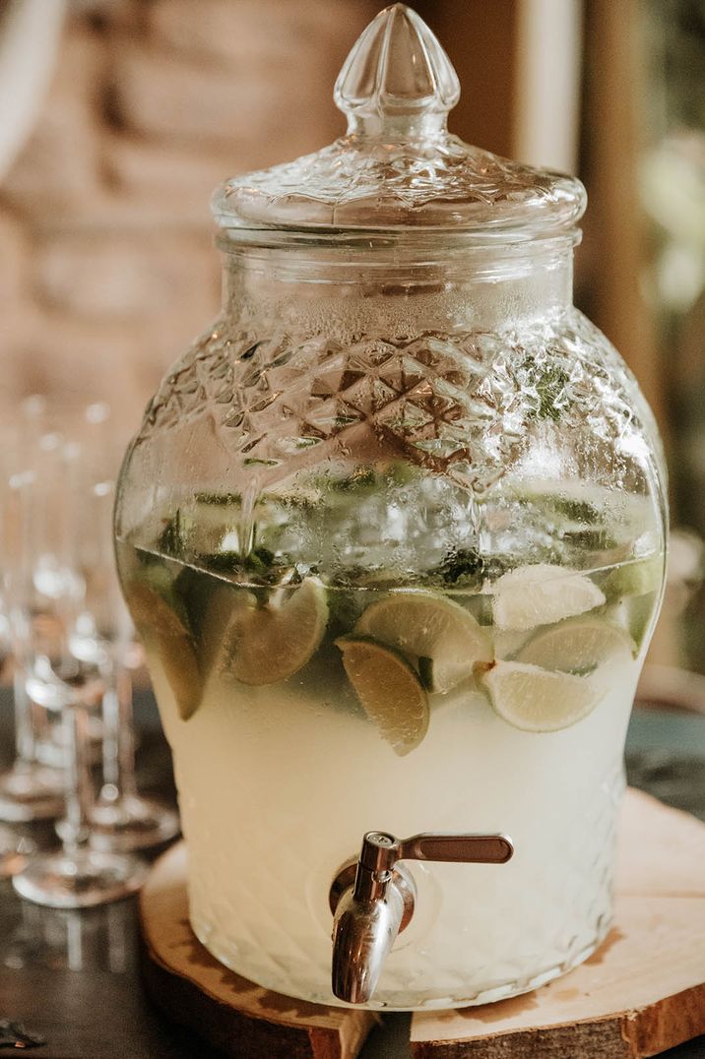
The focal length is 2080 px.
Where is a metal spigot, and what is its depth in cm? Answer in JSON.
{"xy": [389, 900], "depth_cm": 70.8}
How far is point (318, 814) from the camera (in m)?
0.736
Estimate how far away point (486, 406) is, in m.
0.723
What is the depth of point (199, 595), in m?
0.731
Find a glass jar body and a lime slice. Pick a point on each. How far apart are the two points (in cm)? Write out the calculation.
Glass jar body: pixel (429, 538), depth: about 70.4 cm
Lime slice: pixel (167, 640), depth: about 75.5 cm
Difference across the image: about 10.0 cm
Depth difference = 75.5 - 70.4 = 5.1 cm
Straight-line distance = sqrt(difference across the image^2 + depth difference^2) = sqrt(10.0^2 + 5.1^2) = 11.2 cm
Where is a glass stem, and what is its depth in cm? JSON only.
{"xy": [77, 779], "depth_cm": 93.5}
